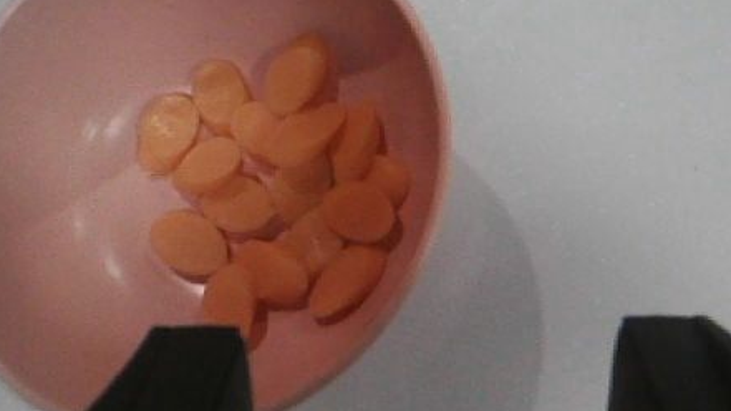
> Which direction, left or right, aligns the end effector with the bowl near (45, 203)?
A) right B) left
B
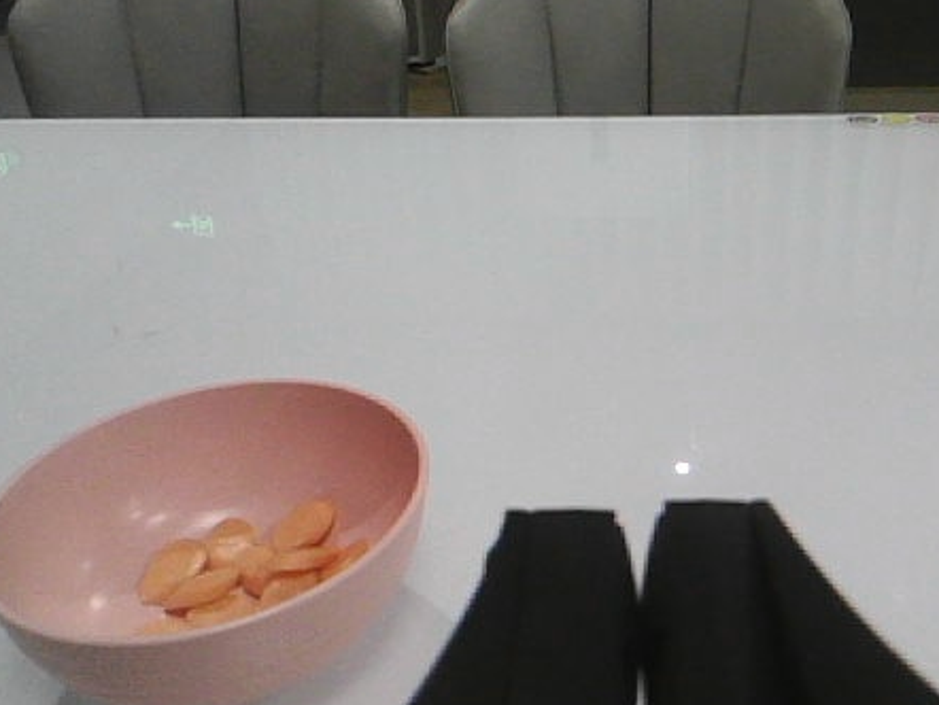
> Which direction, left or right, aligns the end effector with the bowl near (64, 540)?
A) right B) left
B
